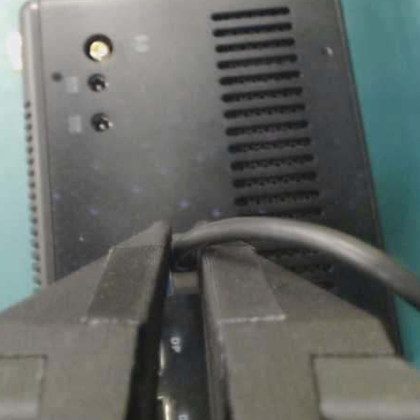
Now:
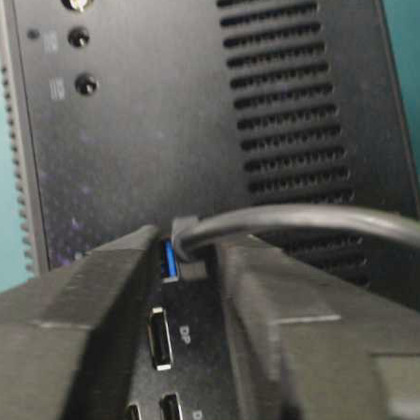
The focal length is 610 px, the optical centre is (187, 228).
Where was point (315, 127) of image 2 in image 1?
[295, 173]
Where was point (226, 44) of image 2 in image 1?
[223, 99]
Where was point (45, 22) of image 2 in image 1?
[68, 68]
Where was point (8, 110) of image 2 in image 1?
[28, 139]
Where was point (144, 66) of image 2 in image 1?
[153, 111]
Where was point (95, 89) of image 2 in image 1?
[108, 127]
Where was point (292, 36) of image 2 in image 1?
[278, 96]
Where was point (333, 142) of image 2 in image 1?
[310, 186]
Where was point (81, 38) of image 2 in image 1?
[98, 84]
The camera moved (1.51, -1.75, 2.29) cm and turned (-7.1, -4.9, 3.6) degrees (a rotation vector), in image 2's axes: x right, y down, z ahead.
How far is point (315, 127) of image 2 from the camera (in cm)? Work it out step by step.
In image 1: (295, 173)
Lens distortion: small
Corrected for the turn = (295, 173) rotated by (7.1, 4.9, -3.6) degrees = (346, 85)
Parallax in y = 85 - 127 = -42 px
Pixels from centre = 85 - 228 = -143 px
Depth = (focal length · move down - pixels from centre · move ahead) / parallax = (610 · (-1.75) - (-143) · 2.29) / (-42) = (-1067.5 - (-327.47)) / (-42) = -740.03 / (-42) = 17.6 cm
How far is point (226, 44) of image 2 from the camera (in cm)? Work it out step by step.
In image 1: (223, 99)
Lens distortion: small
Corrected for the turn = (223, 99) rotated by (7.1, 4.9, -3.6) degrees = (267, 12)
Parallax in x = 267 - 226 = 41 px
Pixels from centre = 267 - 187 = 80 px
Depth = (focal length · move right - pixels from centre · move ahead) / parallax = (610 · 1.51 - 80 · 2.29) / 41 = (921.1 - 183.2) / 41 = 737.9 / 41 = 18.0 cm
